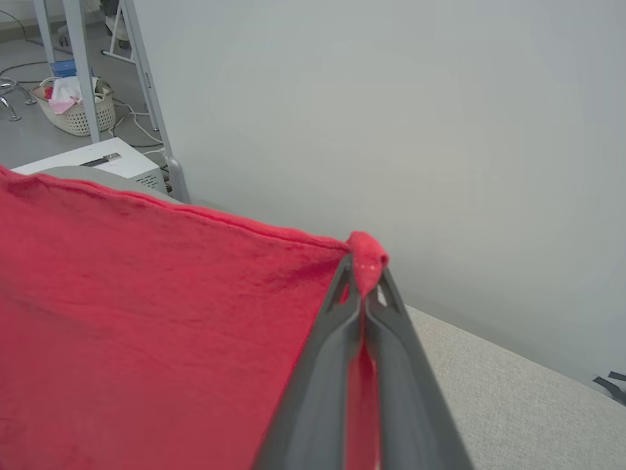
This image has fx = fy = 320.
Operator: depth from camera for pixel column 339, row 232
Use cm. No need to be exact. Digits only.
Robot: 70
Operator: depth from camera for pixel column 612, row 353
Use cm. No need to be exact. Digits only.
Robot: 50
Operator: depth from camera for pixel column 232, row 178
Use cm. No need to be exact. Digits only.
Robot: 81
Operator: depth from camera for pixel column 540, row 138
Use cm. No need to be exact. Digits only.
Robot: 39
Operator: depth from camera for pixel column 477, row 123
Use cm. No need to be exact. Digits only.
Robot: 43
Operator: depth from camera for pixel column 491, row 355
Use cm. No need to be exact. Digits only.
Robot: 39
